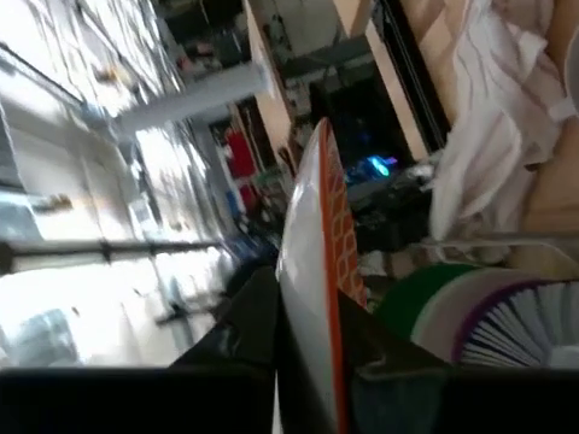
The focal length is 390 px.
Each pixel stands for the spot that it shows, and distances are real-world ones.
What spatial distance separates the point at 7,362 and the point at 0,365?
0.230 feet

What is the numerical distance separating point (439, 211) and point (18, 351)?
2554mm

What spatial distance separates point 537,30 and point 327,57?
194.4cm

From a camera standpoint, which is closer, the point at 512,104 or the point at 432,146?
the point at 512,104

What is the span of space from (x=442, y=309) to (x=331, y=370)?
481mm

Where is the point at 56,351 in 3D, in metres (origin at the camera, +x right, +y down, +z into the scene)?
(-1.570, 0.907, 2.502)

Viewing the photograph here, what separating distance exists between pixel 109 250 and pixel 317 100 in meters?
2.018

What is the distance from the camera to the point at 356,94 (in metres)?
2.625

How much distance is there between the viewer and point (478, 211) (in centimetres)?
57.4

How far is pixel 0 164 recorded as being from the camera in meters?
2.517

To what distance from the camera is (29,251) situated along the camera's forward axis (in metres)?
2.037

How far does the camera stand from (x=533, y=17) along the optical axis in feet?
1.356

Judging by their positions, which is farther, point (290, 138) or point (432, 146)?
point (290, 138)

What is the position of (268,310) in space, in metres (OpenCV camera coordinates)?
(-0.004, 0.018, 0.076)

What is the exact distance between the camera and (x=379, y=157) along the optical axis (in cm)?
281.9

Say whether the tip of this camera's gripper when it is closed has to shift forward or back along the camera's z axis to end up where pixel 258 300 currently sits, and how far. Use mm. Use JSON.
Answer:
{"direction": "back", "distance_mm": 29}

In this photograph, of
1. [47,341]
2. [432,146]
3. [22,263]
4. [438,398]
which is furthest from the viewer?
[47,341]

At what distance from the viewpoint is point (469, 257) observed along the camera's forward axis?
2.128 ft

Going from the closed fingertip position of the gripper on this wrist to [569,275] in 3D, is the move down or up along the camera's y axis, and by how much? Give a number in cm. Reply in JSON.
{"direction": "down", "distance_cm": 5.5}

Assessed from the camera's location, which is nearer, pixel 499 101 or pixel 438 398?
pixel 438 398

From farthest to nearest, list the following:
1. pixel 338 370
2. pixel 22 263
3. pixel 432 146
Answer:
1. pixel 22 263
2. pixel 432 146
3. pixel 338 370

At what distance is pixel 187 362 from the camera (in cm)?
5.7

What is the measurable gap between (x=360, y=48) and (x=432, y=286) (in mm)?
1963

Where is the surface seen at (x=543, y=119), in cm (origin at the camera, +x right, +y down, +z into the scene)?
(26.9, -10.3, 44.5)

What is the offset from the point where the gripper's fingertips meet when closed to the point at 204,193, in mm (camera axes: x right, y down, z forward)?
(-1185, -344, 5270)

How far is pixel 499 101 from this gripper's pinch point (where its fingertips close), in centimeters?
41.5

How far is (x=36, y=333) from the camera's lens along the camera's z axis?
239.9 cm
